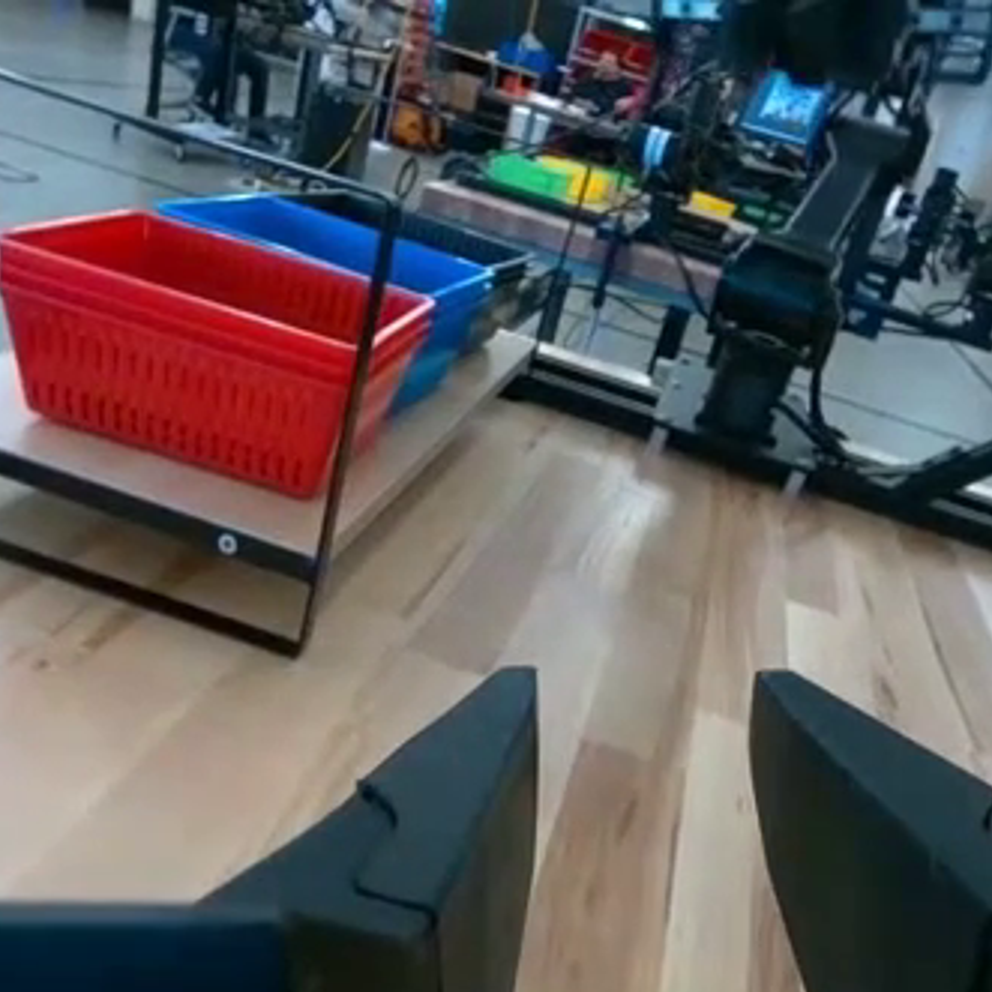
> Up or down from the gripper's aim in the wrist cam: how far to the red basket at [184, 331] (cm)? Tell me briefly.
A correction of 0.7 centimetres up.
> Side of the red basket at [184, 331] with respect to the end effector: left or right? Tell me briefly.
Left, that's it.
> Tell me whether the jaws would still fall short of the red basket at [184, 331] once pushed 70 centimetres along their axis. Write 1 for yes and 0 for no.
0
